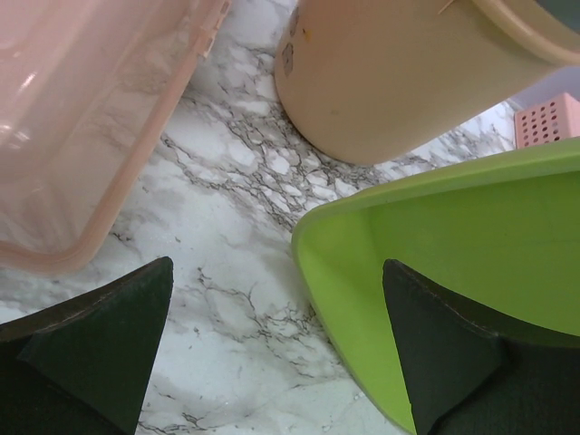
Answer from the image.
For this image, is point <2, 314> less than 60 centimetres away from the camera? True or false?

True

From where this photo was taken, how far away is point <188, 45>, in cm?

Roughly 23.9 centimetres.

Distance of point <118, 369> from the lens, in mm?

Approximately 103 millimetres.

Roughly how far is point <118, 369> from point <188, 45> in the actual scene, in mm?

About 213 millimetres apart.

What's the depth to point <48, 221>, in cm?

Looks like 15.2 centimetres.

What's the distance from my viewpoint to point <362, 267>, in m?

Approximately 0.341 metres.

